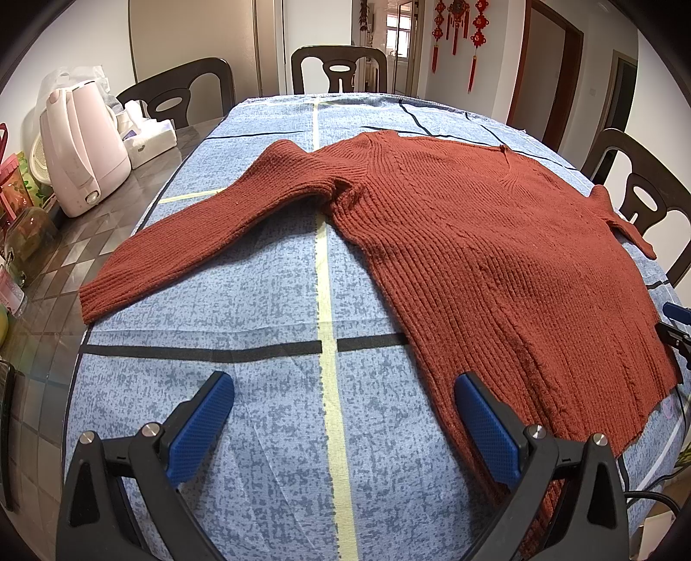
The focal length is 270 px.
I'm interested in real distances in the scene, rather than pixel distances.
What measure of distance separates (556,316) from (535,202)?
0.161 meters

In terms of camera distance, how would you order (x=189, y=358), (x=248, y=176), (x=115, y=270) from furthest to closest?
(x=248, y=176), (x=115, y=270), (x=189, y=358)

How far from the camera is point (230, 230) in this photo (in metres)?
0.152

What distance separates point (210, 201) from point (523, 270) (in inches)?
9.19

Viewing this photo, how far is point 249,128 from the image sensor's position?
0.313 metres

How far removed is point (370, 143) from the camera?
0.257m

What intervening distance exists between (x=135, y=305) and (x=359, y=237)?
0.480ft

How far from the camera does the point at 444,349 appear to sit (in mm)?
114

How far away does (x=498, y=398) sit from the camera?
0.098 m

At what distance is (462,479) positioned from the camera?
0.081m

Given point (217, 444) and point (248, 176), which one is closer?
point (217, 444)

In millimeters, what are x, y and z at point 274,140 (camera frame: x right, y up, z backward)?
(-82, 192, -280)

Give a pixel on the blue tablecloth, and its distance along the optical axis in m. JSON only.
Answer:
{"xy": [259, 432], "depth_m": 0.094}

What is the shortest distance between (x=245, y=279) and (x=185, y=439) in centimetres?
9.6

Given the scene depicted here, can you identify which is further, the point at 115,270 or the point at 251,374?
the point at 115,270

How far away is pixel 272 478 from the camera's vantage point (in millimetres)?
82

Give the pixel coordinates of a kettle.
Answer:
[82, 147]

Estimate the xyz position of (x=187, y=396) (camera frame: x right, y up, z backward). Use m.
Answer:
(-0.070, -0.046, -0.100)

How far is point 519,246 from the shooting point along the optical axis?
14.9 centimetres

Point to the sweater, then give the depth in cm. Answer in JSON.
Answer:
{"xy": [497, 259], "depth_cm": 13.9}
